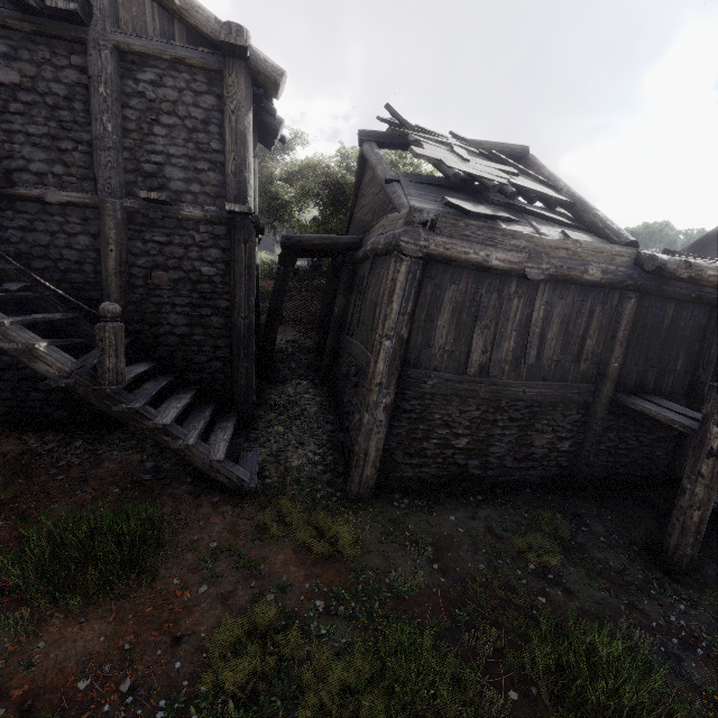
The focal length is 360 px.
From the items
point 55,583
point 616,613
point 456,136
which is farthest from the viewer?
point 456,136

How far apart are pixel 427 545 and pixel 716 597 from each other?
452 centimetres

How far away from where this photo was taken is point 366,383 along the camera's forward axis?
7324 mm

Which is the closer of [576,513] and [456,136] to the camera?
[576,513]

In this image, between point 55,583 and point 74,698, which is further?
point 55,583

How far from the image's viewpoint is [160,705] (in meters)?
3.36

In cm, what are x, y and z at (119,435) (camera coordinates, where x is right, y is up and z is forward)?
(-516, -166, 773)

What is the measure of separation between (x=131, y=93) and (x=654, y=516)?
13.5 meters

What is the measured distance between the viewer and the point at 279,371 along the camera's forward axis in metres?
11.6

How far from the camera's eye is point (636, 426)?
26.7ft

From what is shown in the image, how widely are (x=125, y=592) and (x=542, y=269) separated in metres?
8.29

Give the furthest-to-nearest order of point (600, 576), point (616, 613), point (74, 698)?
point (600, 576), point (616, 613), point (74, 698)

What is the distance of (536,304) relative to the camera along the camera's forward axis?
710 centimetres

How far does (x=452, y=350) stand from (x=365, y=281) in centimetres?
279

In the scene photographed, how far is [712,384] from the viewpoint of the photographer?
5.82m

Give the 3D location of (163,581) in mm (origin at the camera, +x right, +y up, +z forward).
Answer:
(-2616, -2976, 4797)

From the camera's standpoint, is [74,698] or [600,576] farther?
[600,576]

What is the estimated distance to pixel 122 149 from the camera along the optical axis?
23.1 ft

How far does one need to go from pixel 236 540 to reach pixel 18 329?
184 inches

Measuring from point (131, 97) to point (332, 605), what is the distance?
374 inches

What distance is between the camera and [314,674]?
3.86 meters

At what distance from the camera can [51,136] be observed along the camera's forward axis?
6.79m

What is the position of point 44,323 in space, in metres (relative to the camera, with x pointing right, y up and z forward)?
(-6.41, 0.72, 7.32)
